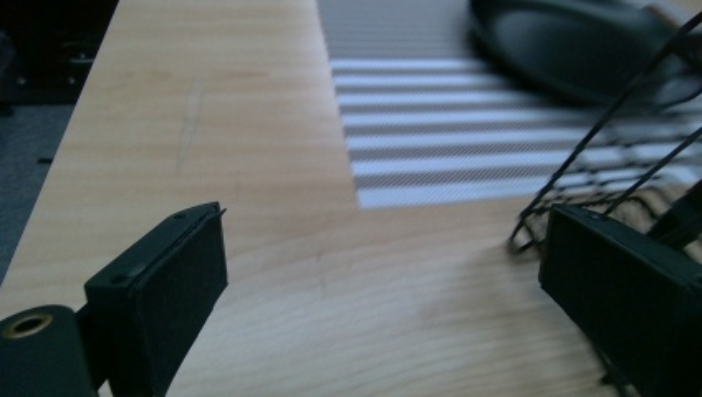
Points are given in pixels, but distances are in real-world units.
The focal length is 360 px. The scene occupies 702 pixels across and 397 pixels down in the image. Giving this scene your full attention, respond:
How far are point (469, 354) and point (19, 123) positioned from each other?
4.825 feet

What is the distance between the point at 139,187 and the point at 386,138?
15.7 centimetres

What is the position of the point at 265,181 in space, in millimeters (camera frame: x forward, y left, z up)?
(218, 52, 11)

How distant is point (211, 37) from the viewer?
0.991 ft

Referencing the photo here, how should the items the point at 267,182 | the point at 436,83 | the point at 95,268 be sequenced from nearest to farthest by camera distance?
the point at 95,268
the point at 267,182
the point at 436,83

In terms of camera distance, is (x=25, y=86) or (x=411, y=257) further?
(x=25, y=86)

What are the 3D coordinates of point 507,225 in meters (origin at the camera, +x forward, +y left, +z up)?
(0.217, -0.095, -0.016)

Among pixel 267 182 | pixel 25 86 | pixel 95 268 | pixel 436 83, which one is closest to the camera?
pixel 95 268

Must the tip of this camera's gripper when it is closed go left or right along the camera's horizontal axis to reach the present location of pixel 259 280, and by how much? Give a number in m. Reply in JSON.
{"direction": "left", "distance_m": 0.056}

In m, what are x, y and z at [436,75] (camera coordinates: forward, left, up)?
(0.303, -0.072, 0.105)

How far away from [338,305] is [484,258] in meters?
0.087

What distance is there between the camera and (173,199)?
0.665 ft

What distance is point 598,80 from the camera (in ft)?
1.032

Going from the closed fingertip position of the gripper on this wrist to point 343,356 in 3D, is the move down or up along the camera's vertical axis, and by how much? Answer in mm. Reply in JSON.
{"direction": "down", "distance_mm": 65}

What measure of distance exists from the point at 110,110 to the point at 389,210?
19.8 cm

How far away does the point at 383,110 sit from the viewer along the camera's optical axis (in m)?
0.269

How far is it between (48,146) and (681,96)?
1413 millimetres

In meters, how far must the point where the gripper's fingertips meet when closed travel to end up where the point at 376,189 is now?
0.111

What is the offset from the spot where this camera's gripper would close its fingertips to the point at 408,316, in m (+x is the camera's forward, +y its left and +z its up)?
(0.065, -0.019, -0.051)

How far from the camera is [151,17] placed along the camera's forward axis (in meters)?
0.310

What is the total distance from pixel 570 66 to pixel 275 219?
300 mm

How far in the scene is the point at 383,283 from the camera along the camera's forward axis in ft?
0.613

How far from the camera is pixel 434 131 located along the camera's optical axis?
0.856 ft

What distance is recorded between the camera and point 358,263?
0.630 feet

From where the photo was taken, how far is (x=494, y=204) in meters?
0.226

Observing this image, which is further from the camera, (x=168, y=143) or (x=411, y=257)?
(x=168, y=143)
